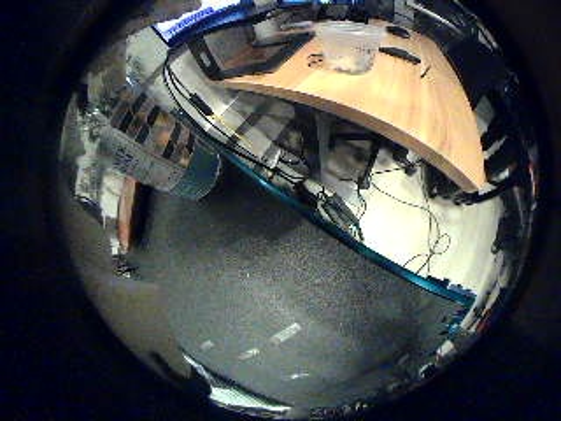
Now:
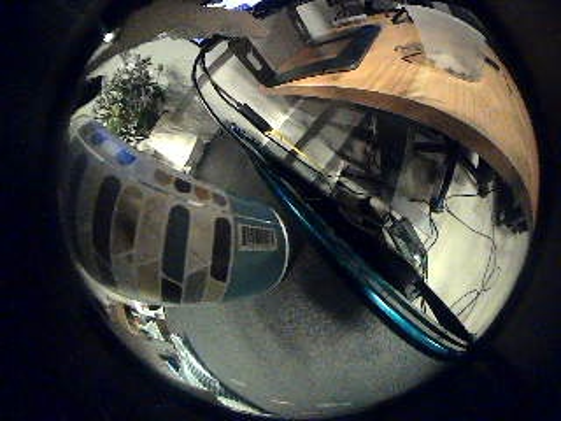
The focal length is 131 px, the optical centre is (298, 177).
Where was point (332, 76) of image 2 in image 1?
[257, 76]
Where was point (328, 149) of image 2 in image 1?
[266, 139]
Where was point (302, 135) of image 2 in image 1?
[241, 124]
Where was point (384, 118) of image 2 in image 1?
[301, 108]
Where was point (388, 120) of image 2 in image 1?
[302, 108]
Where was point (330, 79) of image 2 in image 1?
[256, 79]
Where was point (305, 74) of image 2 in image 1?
[241, 73]
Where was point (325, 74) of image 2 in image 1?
[253, 74]
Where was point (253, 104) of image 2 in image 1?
[201, 94]
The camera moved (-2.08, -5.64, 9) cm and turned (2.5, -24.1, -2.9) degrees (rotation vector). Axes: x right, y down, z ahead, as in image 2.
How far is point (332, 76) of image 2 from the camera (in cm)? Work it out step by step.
Same point in image 1: (257, 76)
Lens distortion: too large to triangulate
Depth ≈ 16.0 cm
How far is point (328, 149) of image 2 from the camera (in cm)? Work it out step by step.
Same point in image 1: (266, 139)
Lens distortion: small
Corrected for the turn = (266, 139) rotated by (-2.5, 24.1, 2.9) degrees = (324, 145)
Shift in x = 324 − 328 = -4 px, too small to triangulate
Depth ≈ 83.4 cm
